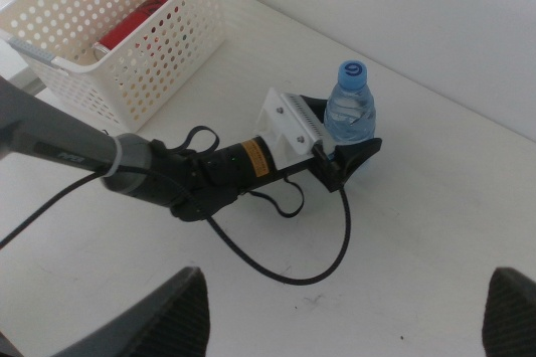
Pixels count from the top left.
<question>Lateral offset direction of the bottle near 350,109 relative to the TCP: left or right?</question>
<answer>Right</answer>
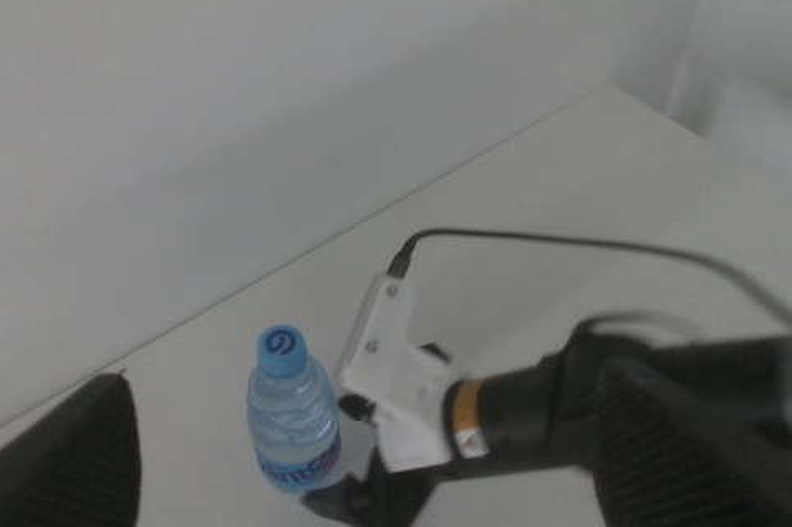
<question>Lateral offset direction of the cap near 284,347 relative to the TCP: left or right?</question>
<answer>Left</answer>
